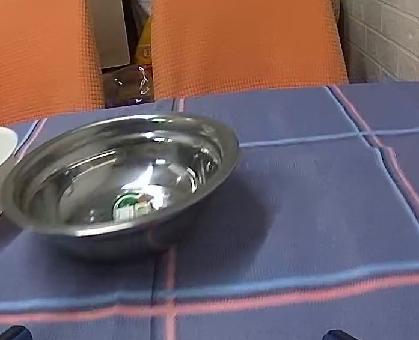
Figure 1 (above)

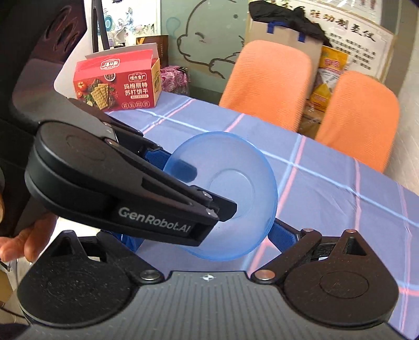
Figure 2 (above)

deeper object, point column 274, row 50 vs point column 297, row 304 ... point column 274, row 50
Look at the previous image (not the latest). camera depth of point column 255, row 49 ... 85.4 cm
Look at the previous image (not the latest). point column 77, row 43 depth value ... 80.5 cm
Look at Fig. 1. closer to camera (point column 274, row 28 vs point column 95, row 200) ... point column 95, row 200
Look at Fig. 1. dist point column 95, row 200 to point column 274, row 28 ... 66.1 cm
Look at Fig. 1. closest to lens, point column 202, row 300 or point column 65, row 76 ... point column 202, row 300
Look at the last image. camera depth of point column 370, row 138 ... 62.8 cm
